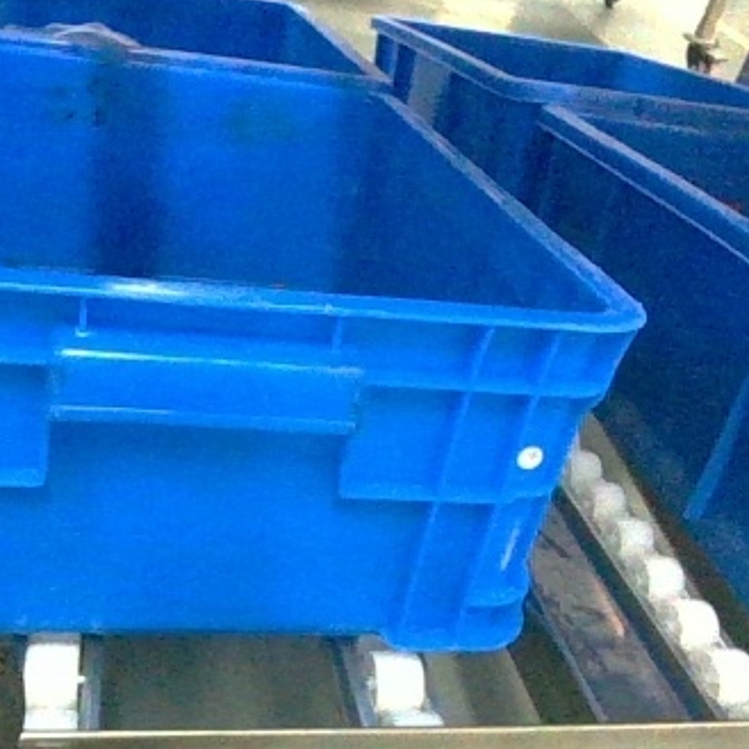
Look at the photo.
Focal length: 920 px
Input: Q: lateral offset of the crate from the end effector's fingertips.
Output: 5.4 cm to the left
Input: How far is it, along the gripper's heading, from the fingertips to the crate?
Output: 20.2 cm
